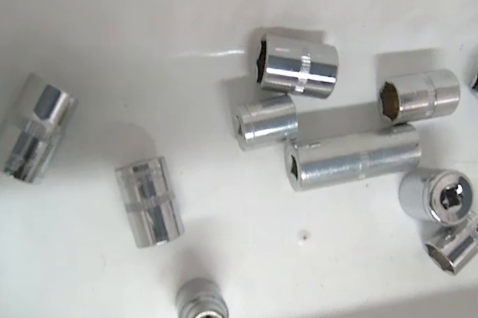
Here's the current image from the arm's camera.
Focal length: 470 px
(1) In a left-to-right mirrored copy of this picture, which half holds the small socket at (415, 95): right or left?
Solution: left
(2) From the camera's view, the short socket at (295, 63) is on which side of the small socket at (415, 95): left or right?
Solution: left
